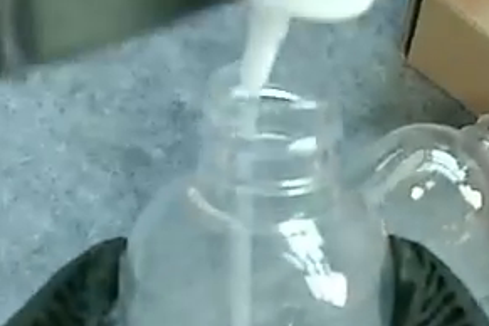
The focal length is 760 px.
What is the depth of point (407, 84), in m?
0.244
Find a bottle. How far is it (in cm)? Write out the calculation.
Position in the image: (256, 286)
Endpoints: (123, 294), (390, 294)
Apparent size = 390 - 123 = 267 px
True size: about 4.1 cm
Depth = focal length * true size / apparent size = 760 * 4.1 / 267 = 11.7 cm
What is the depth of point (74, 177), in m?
0.235
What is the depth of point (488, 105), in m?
0.228
